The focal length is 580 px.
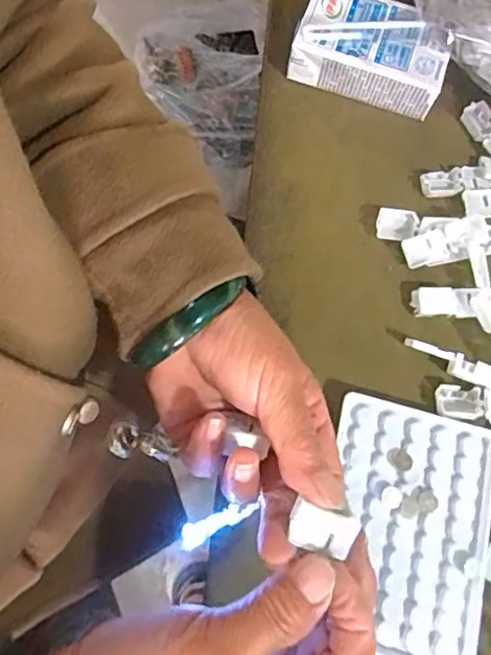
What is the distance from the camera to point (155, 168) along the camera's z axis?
0.954 ft

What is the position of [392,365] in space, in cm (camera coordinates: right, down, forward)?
(9.5, 2.1, 38.5)

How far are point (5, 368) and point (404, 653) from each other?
25.8 cm

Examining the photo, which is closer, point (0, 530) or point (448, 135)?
point (0, 530)

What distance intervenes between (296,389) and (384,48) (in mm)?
250

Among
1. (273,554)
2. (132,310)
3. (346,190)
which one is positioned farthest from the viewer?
(346,190)

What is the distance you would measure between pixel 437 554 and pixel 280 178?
0.810 feet

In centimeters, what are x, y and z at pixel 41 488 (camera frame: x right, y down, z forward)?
(-9.5, 7.2, 29.4)

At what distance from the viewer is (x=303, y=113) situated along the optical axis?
1.328 feet

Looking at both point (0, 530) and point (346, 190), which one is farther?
point (346, 190)

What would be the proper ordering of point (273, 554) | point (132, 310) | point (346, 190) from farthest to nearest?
point (346, 190), point (132, 310), point (273, 554)

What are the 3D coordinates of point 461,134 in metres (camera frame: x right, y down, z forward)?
(0.158, -0.142, 0.404)

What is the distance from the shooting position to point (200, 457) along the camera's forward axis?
0.280 meters

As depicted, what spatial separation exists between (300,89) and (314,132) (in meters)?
0.038

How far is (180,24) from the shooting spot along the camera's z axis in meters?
0.990

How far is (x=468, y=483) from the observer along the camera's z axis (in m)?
0.358

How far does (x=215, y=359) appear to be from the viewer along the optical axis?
275 mm

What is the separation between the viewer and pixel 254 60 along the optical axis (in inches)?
38.31

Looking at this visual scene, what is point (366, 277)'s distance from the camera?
390mm

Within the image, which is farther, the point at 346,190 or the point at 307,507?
the point at 346,190

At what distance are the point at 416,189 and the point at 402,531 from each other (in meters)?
0.217

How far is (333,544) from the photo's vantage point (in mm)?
260

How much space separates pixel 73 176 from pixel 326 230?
0.181 m
